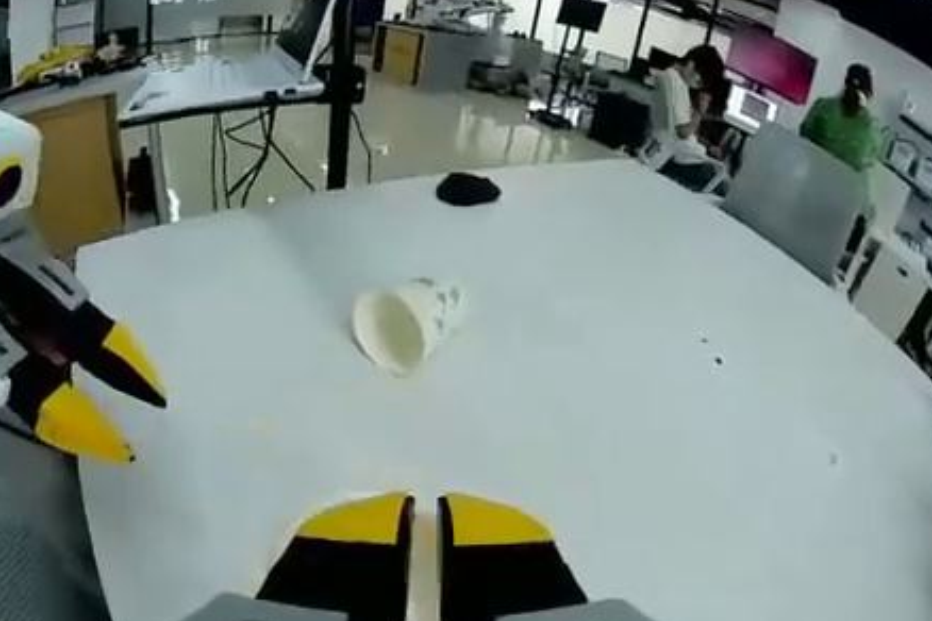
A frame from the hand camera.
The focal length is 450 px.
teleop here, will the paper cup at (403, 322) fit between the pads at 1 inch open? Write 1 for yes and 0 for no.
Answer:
0
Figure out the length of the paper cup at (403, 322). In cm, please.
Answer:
Around 8.6 centimetres long.
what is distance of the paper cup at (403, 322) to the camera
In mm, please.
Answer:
That's 348 millimetres.
